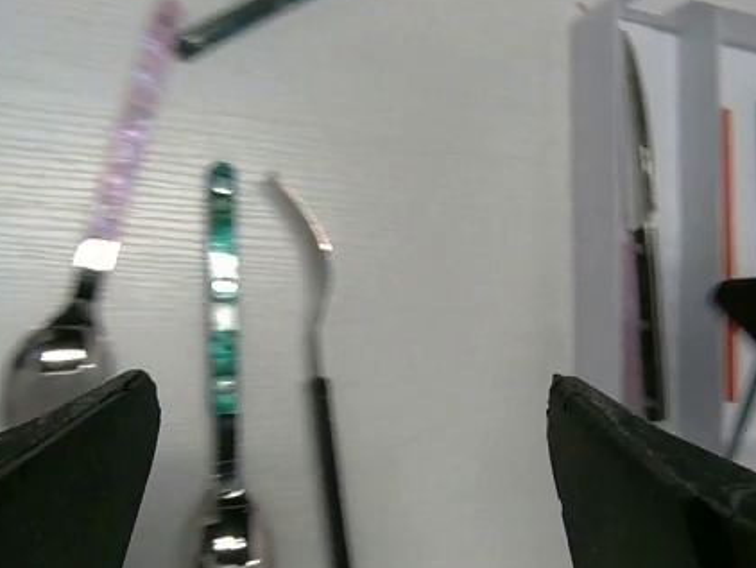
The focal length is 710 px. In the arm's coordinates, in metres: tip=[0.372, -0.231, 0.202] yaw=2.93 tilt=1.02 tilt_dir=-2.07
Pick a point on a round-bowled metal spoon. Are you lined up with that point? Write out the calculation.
Round-bowled metal spoon: pixel (235, 567)
Spot straight below the gripper: (193, 375)
Error right in the image: about 0.016 m
Error up in the image: about -0.083 m
Image right, in the arm's axes = (cos(yaw), sin(yaw)) = (cos(2.93), sin(2.93)) = (-0.978, 0.210)
Image up, in the arm's axes = (-sin(yaw), cos(yaw)) = (-0.210, -0.978)
Move = error right * image right + error up * image up = 0.016 * (-0.978, 0.210) + (-0.083) * (-0.210, -0.978) = (0.002, 0.085) m
Target = tip + move = (0.372, -0.231) + (0.002, 0.085) = (0.374, -0.146) m
Distance to move = sqrt(0.002^2 + 0.085^2) = 0.085 m
Lined up (within 0.02 m)? 0.085 >= 0.02, so no
